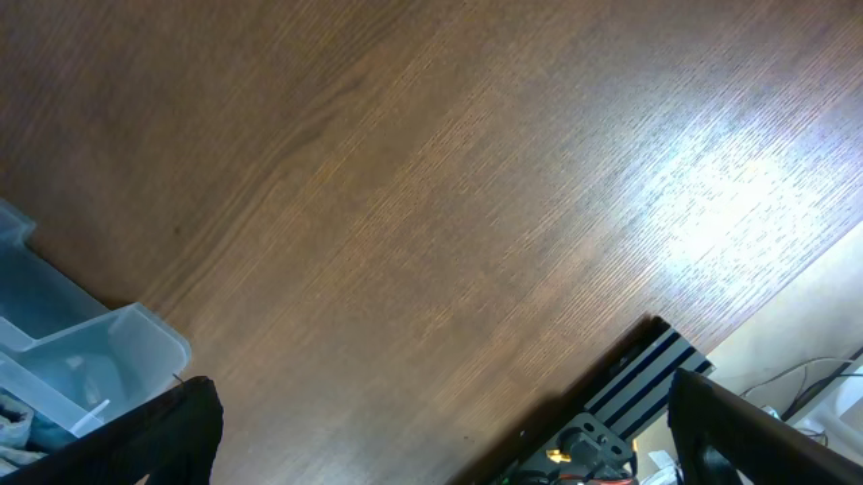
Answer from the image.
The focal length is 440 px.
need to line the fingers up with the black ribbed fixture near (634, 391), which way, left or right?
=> Right
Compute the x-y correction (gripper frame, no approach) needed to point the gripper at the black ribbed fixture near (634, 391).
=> 17.8 centimeters to the right and 20.4 centimeters down
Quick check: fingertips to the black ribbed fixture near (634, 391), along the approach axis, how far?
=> Approx. 21.8 centimeters
